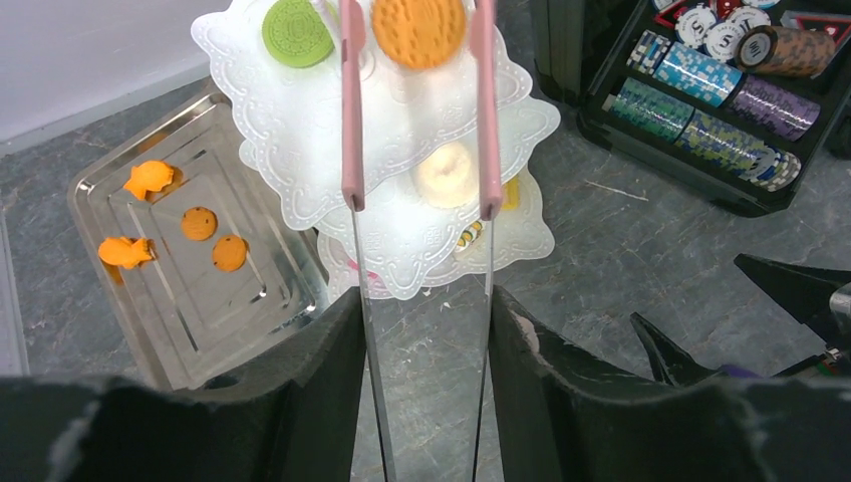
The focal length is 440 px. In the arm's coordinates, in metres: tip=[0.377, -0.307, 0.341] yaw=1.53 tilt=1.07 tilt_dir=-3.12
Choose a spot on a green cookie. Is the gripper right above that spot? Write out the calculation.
Green cookie: at (296, 37)
Where the gripper would land: (468, 313)
Gap right in the image ≈ -0.080 m
Gap up in the image ≈ 0.149 m
Image right, in the arm's axes = (cos(yaw), sin(yaw)) = (cos(1.53), sin(1.53)) = (0.041, 0.999)
Image up, in the arm's axes = (-sin(yaw), cos(yaw)) = (-0.999, 0.041)
Move = gap right * image right + gap up * image up = -0.080 * (0.041, 0.999) + 0.149 * (-0.999, 0.041) = (-0.152, -0.074) m
Target = tip + move = (0.377, -0.307) + (-0.152, -0.074) = (0.225, -0.381) m
Distance to move = sqrt((-0.152)^2 + (-0.074)^2) = 0.169 m
Lined up (within 0.02 m)? 0.169 >= 0.02, so no
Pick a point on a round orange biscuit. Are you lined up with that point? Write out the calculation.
Round orange biscuit: at (232, 246)
Where the gripper would land: (468, 313)
Gap right in the image ≈ -0.274 m
Gap up in the image ≈ 0.081 m
Image right, in the arm's axes = (cos(yaw), sin(yaw)) = (cos(1.53), sin(1.53)) = (0.041, 0.999)
Image up, in the arm's axes = (-sin(yaw), cos(yaw)) = (-0.999, 0.041)
Move = gap right * image right + gap up * image up = -0.274 * (0.041, 0.999) + 0.081 * (-0.999, 0.041) = (-0.092, -0.270) m
Target = tip + move = (0.377, -0.307) + (-0.092, -0.270) = (0.285, -0.577) m
Distance to move = sqrt((-0.092)^2 + (-0.270)^2) = 0.285 m
Lined up (within 0.02 m)? 0.285 >= 0.02, so no
